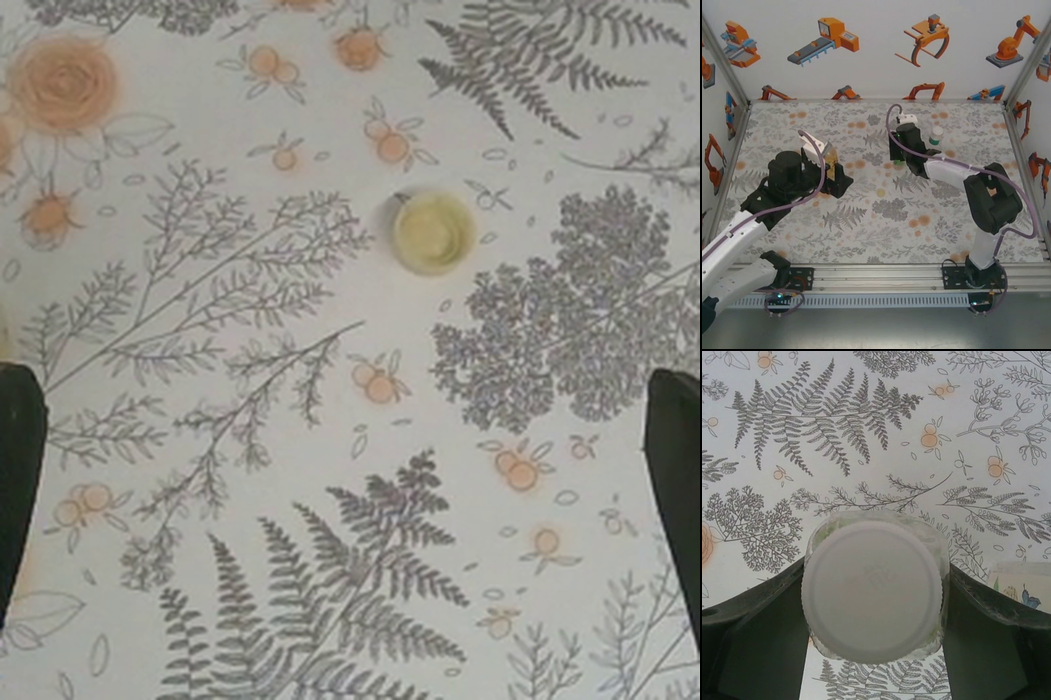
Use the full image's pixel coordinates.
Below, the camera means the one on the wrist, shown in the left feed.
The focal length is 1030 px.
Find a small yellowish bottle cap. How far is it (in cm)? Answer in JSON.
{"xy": [428, 231], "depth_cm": 39.0}
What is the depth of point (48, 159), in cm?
37.8
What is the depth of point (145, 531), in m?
0.343
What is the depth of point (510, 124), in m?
0.415
